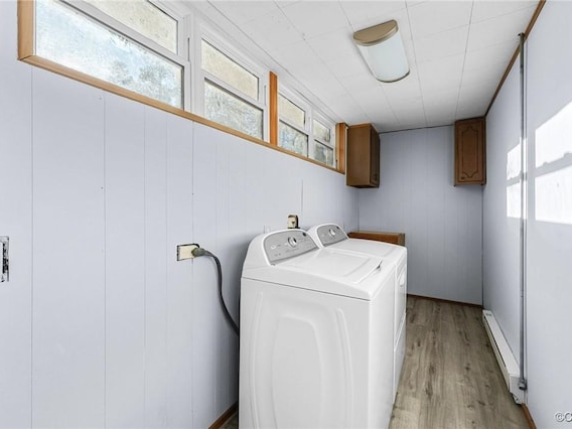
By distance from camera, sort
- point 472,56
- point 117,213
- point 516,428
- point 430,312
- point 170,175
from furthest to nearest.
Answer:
point 430,312 → point 472,56 → point 516,428 → point 170,175 → point 117,213

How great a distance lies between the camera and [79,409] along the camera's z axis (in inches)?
43.4

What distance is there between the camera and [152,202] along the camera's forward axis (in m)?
1.34

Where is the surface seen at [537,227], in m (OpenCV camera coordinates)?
(1.47, 0.07, 1.58)

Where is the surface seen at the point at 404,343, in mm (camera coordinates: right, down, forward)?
(1004, 1095, 2337)

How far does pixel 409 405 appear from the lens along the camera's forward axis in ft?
6.18

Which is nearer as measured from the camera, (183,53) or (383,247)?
(183,53)

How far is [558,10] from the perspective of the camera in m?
1.30

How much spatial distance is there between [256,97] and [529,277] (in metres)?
2.28

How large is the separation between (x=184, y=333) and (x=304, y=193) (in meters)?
1.63

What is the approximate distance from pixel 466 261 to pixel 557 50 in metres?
3.01

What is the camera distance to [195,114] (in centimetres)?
160

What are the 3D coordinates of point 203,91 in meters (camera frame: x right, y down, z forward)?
(-0.48, -0.73, 1.68)

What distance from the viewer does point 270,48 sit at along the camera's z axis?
1.98 metres

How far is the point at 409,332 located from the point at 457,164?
2.21 metres

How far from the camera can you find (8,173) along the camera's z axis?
92 cm

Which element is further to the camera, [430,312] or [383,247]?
[430,312]

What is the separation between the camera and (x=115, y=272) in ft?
3.95

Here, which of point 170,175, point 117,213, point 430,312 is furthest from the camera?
point 430,312

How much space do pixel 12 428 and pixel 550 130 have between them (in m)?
2.55

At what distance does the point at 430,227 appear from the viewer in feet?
13.0

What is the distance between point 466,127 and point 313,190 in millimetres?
2282

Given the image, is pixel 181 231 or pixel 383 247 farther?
pixel 383 247
